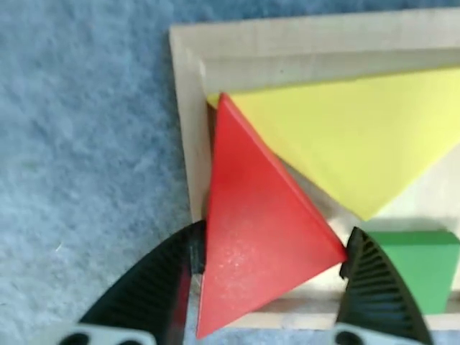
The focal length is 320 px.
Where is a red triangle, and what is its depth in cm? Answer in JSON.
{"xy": [259, 230], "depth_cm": 10.8}
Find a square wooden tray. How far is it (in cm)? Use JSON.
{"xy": [188, 129], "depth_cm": 10.4}
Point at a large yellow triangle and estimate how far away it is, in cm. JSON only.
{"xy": [345, 137], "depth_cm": 10.2}
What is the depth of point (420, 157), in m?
0.104
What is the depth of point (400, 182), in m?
0.108
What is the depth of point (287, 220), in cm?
10.6
